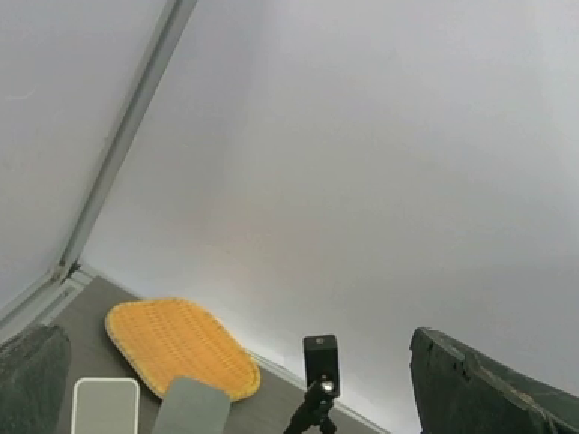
Give me the depth of point (107, 218). (in inches) Answer in JSON.
=> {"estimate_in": 35.0}
From the camera's point of view, is point (504, 111) more than 14 inches away? Answer in JSON.
=> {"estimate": true}
What's the distance to point (509, 332) from the camera position? (in inches) Answer in JSON.
=> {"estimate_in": 34.5}
